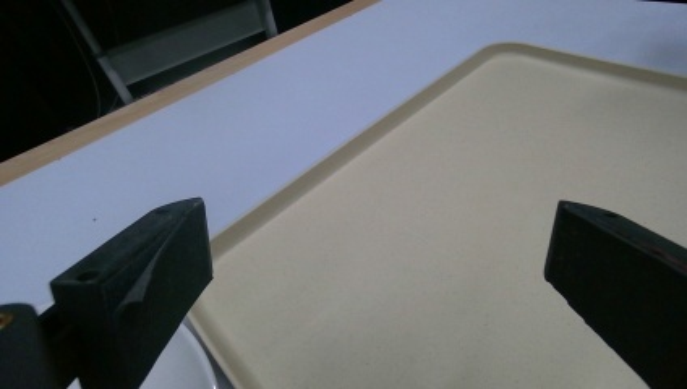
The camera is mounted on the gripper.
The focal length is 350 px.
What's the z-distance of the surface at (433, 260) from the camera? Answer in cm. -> 20.2 centimeters.
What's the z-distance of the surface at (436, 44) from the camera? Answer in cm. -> 40.6 centimeters.
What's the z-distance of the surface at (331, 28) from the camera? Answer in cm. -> 48.1 centimeters.
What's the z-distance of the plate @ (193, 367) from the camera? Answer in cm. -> 16.7 centimeters.
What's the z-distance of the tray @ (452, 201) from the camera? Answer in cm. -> 23.1 centimeters.
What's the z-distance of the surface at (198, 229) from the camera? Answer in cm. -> 8.4 centimeters.
